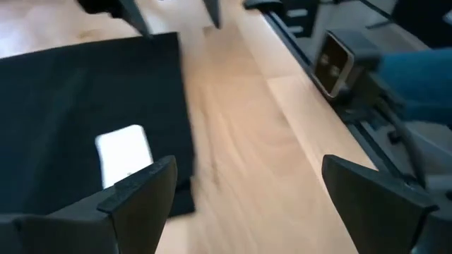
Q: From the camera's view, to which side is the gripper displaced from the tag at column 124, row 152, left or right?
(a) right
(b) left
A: a
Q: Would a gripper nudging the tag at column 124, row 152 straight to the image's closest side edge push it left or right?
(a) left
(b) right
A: a
